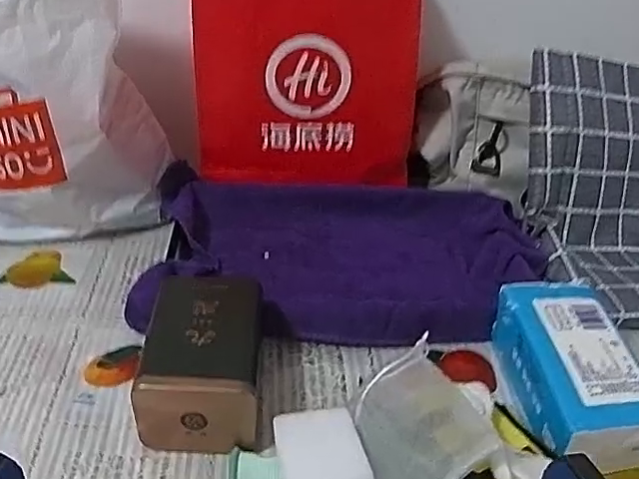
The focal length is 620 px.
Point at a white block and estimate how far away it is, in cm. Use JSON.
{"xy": [322, 469], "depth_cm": 33.8}
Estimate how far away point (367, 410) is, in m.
0.38
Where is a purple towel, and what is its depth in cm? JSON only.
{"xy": [355, 269], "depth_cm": 58.6}
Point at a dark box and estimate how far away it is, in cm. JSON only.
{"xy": [201, 374], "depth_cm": 38.3}
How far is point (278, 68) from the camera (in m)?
0.58
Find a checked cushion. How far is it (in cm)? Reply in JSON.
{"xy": [625, 190], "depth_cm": 60.2}
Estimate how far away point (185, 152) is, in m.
0.75
